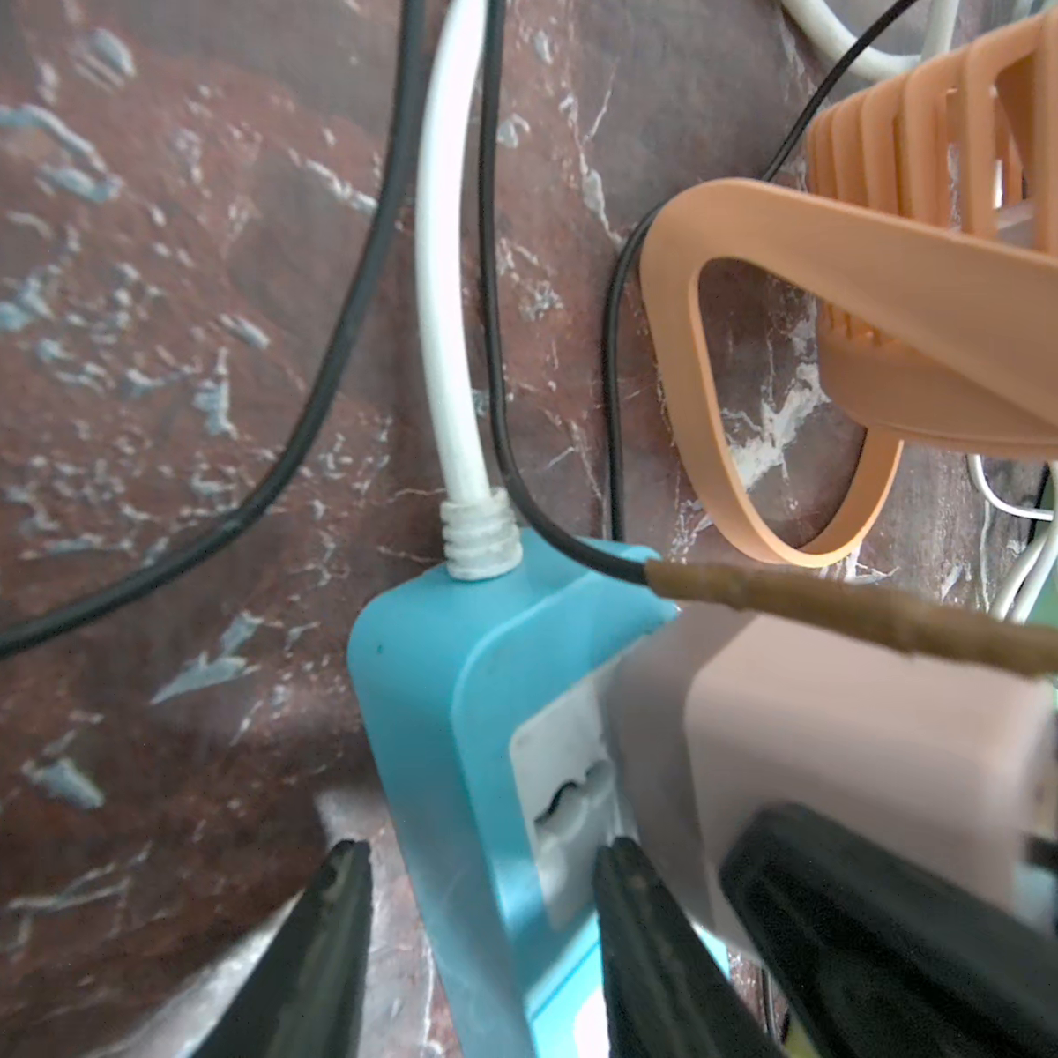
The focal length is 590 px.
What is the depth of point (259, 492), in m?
0.09
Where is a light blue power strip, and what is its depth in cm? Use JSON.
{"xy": [460, 655], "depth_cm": 8.0}
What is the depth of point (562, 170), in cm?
12.3
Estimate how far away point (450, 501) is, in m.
0.10
